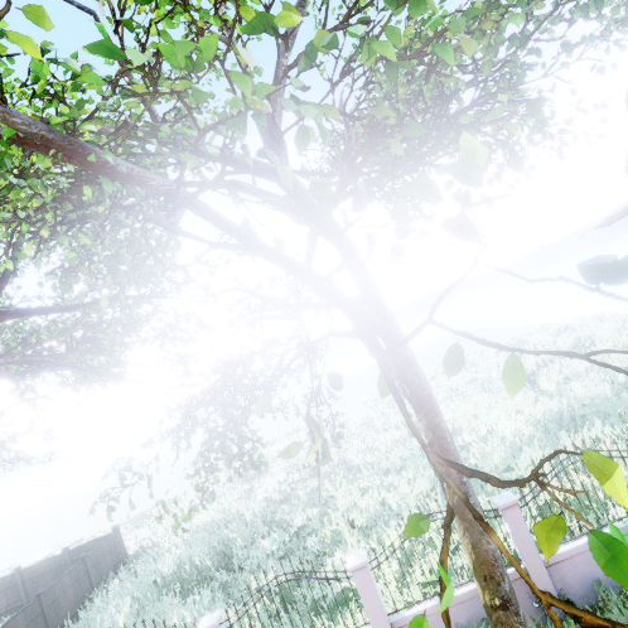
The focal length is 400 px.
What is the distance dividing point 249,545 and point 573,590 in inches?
487

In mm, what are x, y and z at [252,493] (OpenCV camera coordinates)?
(-3298, 9873, 23431)

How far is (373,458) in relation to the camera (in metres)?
21.8

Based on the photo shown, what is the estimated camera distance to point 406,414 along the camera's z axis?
1635 millimetres

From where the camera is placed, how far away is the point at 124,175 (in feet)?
12.4

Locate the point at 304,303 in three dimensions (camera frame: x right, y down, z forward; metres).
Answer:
(-0.16, -0.24, 8.03)

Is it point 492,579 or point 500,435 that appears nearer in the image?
point 492,579

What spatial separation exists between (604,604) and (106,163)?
10.4m

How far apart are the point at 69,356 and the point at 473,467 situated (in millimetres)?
15102

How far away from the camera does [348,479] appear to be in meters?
20.5

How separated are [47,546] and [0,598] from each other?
695 inches

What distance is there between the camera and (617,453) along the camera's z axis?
12.0m

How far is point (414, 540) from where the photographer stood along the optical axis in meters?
12.1

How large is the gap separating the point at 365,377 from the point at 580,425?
48887 millimetres

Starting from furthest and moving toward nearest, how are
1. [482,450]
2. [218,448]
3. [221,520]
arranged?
[221,520]
[482,450]
[218,448]

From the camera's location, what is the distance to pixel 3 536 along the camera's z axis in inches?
2160

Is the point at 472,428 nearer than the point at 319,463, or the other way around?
the point at 319,463

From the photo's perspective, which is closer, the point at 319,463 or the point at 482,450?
the point at 319,463

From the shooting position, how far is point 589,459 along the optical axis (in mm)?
1074

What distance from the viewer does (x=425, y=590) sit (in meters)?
10.6

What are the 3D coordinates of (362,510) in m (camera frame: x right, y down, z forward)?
(2.00, 7.75, 16.62)

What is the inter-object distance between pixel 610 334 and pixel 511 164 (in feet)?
95.3

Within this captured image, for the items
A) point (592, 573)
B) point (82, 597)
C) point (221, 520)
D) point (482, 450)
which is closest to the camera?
point (592, 573)
